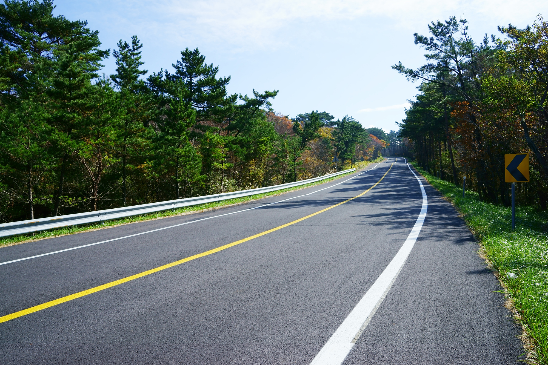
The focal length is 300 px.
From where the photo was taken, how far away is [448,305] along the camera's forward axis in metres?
3.14

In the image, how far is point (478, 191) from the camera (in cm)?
2559

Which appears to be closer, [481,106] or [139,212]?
[139,212]

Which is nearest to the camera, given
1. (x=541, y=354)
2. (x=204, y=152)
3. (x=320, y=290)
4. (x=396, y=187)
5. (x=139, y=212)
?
(x=541, y=354)

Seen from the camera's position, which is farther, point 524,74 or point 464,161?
point 464,161

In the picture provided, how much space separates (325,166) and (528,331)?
54.7 meters

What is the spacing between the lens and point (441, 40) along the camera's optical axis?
20641 mm

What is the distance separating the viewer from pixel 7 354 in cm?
251

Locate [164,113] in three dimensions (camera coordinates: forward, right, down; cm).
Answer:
(2292, -837, -526)

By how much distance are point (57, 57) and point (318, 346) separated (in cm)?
2242

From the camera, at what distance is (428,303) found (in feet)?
10.5

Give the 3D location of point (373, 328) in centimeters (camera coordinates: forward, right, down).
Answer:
(273, 91, 133)

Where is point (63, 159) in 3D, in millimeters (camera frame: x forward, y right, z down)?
(18594, -13056, -1444)

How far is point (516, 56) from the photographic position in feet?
34.1

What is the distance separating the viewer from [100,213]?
926 cm

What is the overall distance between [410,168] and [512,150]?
35144 mm

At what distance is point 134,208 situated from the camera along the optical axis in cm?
1031

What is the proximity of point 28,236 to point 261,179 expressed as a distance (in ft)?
93.2

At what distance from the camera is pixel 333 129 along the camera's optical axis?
77.1 metres

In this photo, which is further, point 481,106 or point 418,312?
point 481,106

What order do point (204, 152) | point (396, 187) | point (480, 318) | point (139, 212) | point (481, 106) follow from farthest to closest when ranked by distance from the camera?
point (204, 152)
point (396, 187)
point (481, 106)
point (139, 212)
point (480, 318)

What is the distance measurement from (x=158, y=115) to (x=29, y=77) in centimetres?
914

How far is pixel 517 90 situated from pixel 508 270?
9.08m
